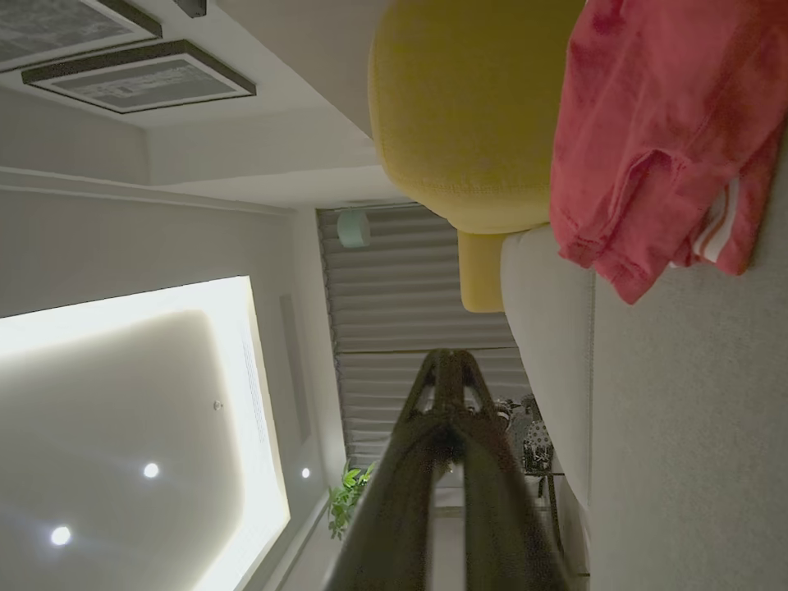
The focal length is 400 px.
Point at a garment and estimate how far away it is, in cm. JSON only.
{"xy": [688, 68], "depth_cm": 15.9}
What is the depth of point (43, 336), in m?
1.675
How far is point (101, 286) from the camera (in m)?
1.982
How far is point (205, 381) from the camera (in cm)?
272.4
